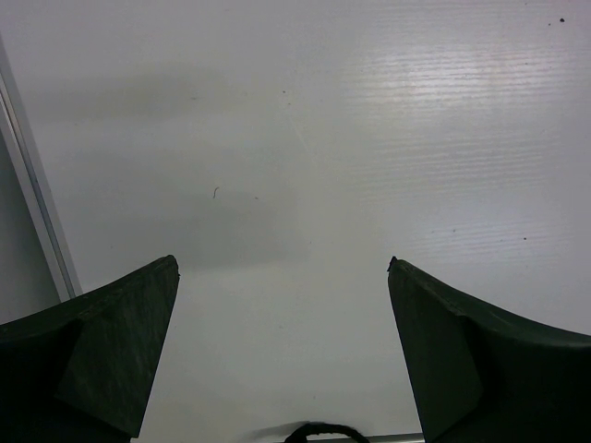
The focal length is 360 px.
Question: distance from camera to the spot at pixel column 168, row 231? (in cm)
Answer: 30.0

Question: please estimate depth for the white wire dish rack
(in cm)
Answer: white wire dish rack not visible

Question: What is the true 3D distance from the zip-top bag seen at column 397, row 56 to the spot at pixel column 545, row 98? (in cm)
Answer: not in view

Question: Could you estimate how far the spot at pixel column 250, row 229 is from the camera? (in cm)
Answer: 30.0

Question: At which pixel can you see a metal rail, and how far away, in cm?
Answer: column 37, row 203, 29.3 cm

